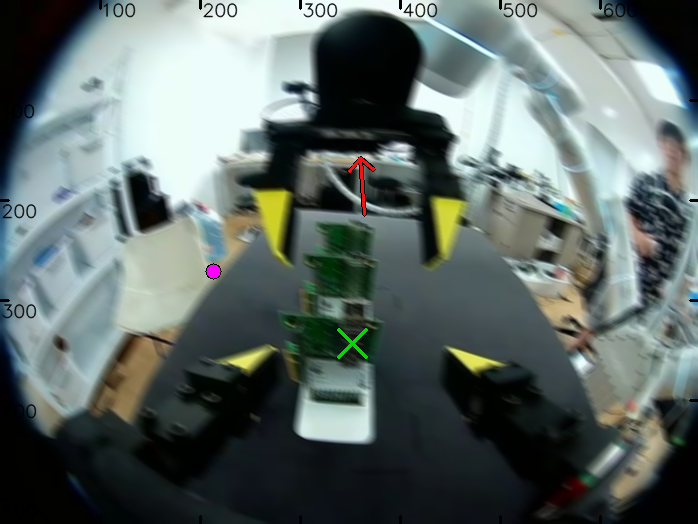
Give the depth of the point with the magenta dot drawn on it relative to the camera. 64.0 in
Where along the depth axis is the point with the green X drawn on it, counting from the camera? 5.5 in
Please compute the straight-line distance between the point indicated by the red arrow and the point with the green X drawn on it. 99.3 in
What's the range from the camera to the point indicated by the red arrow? 92.0 in
